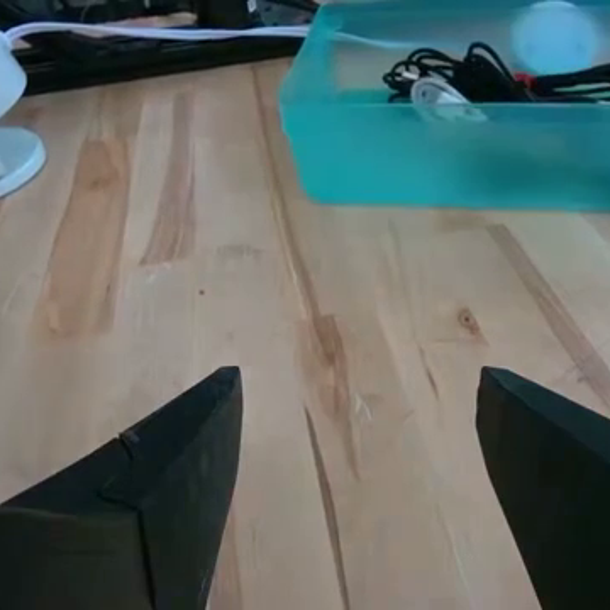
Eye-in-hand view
Compute the distance between the fingertips and the teal bin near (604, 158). Tell me briefly. -> Something like 24.0 centimetres.
